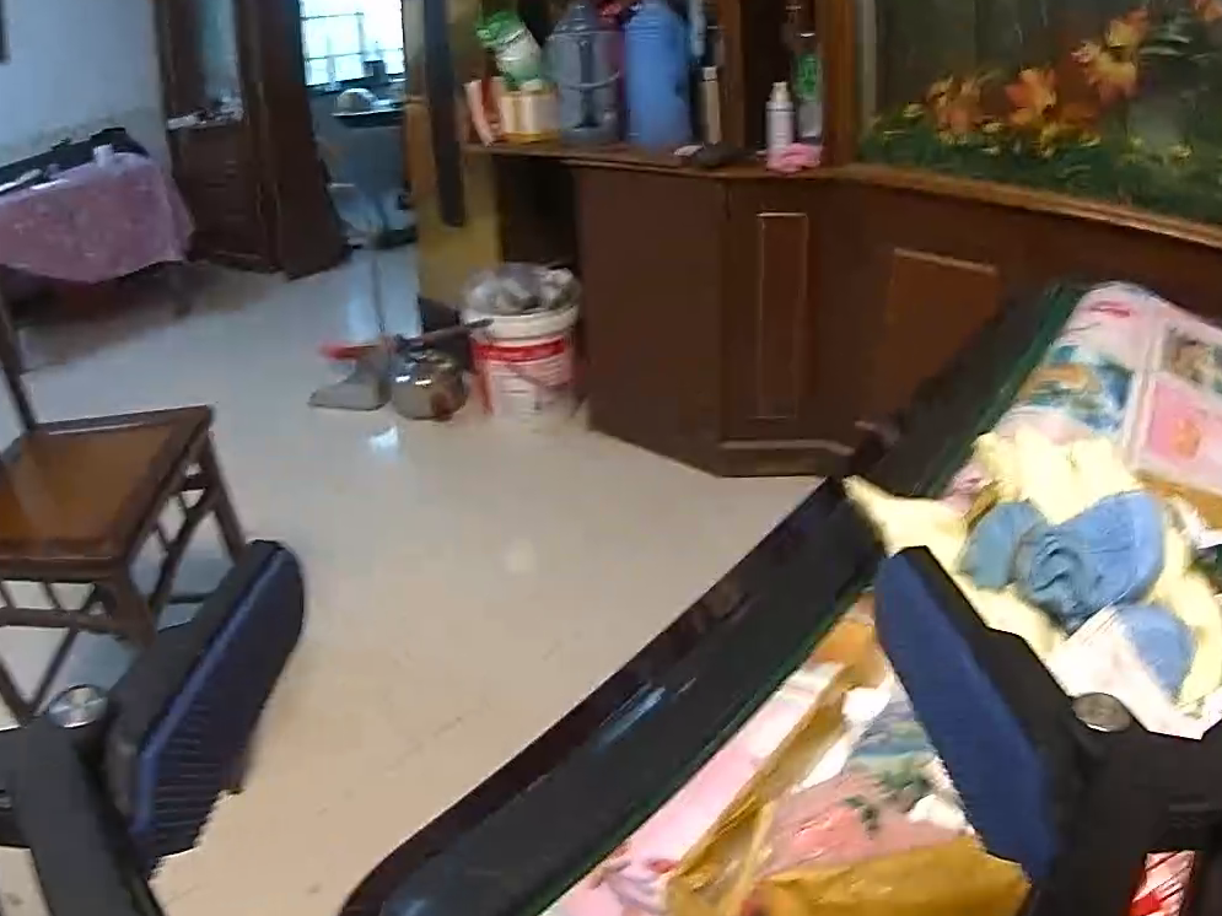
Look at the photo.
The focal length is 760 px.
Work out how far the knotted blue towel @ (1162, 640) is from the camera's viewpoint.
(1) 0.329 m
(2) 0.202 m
2
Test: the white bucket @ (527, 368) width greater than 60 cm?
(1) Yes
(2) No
2
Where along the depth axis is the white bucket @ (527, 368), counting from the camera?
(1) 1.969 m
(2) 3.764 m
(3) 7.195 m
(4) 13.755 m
1
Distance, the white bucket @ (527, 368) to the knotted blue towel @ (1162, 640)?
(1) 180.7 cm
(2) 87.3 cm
1
